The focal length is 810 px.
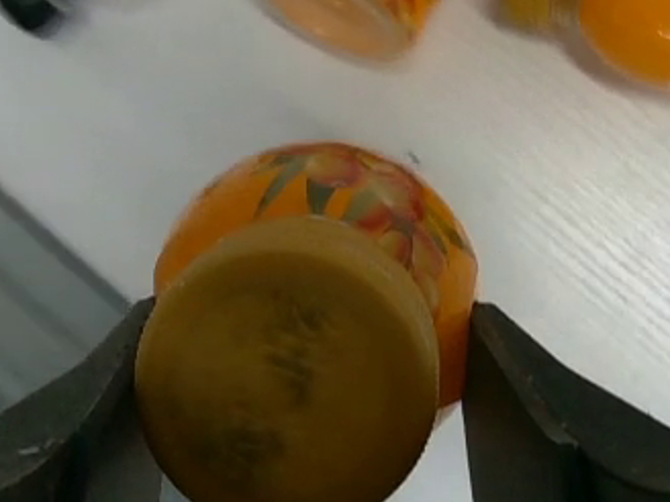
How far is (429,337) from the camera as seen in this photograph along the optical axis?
10.5 cm

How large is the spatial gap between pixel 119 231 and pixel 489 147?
5.99 inches

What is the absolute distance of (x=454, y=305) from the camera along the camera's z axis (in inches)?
5.39

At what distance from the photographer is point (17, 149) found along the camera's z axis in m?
0.336

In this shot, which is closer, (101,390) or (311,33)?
(101,390)

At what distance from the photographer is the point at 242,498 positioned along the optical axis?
10.5cm

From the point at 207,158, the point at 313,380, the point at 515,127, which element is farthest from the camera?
the point at 207,158

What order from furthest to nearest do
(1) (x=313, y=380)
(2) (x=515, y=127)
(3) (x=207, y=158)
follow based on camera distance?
(3) (x=207, y=158) > (2) (x=515, y=127) > (1) (x=313, y=380)

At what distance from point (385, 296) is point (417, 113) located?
212 millimetres

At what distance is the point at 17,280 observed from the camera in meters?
0.341

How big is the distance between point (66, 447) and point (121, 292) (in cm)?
25.3

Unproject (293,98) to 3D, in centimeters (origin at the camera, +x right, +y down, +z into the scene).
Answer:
(-1.6, -6.0, 31.2)

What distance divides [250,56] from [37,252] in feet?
0.402

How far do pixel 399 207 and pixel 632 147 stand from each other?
0.603 ft

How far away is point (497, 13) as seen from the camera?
0.970 feet

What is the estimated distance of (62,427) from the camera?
9.0cm

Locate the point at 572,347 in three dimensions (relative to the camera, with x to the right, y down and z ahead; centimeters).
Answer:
(8.7, 3.5, 29.7)

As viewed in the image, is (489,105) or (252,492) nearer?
(252,492)

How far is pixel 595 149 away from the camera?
0.958 feet

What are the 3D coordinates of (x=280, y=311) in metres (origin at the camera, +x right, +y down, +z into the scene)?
(-0.007, 0.007, 0.101)

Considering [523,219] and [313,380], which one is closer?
[313,380]

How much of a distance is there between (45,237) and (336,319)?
266mm

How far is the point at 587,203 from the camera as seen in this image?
0.294 meters
